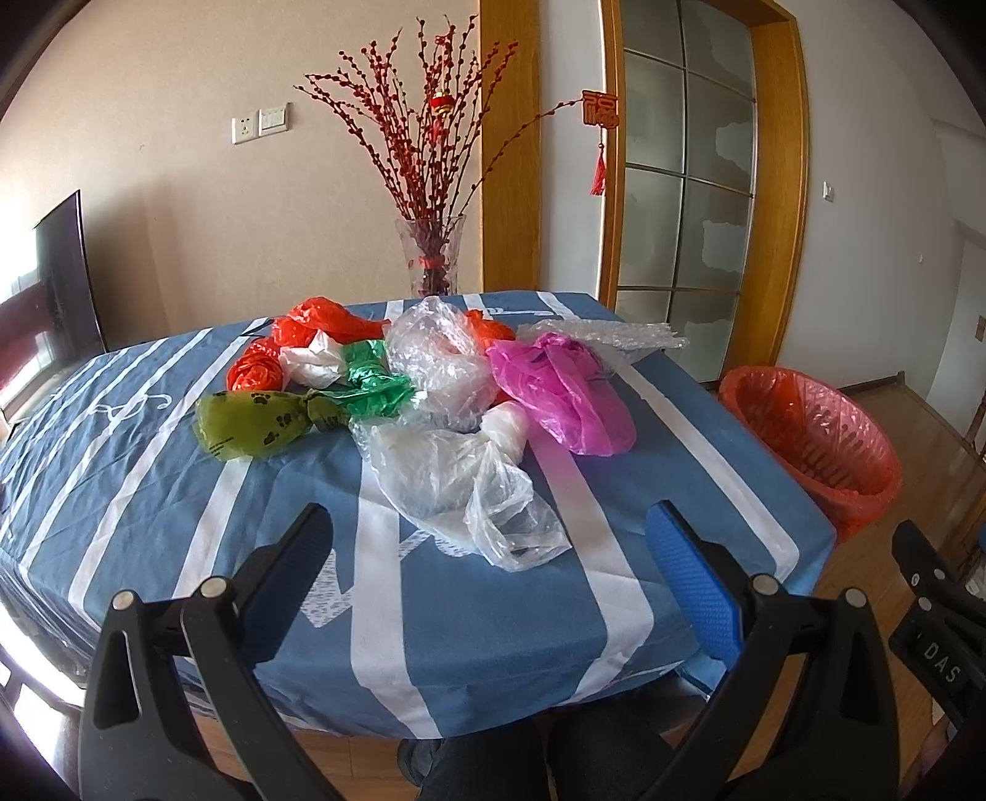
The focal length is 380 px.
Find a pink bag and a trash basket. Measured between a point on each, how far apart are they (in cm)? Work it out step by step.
Pink bag: at (561, 387), depth ≈ 29.0 cm
Trash basket: at (813, 430), depth ≈ 42.0 cm
Difference across the image ≈ 44.1 cm
Depth difference = 42.0 - 29.0 = 13.0 cm
Distance = √(difference across the image² + depth difference²) = √(44.1² + 13.0²) = 46.0 cm
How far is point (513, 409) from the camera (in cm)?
28.4
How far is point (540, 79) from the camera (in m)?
0.731
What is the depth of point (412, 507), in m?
0.231
